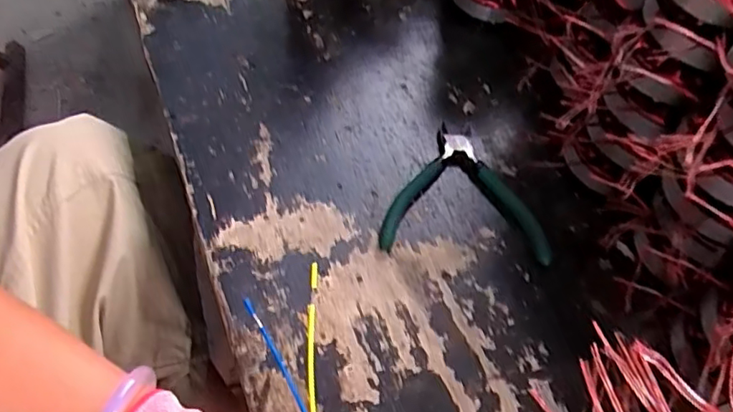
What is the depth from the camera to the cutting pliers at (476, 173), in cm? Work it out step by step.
Edge pixels: (378, 240), (548, 241)
Physical span across the view ≈ 14.0 cm
Apparent span = sqrt((548 - 378)^2 + (241 - 240)^2) = 170 px
Focal length ≈ 570 px
Distance = focal length * physical span / apparent span = 570 * 14.0 / 170 = 46.9 cm
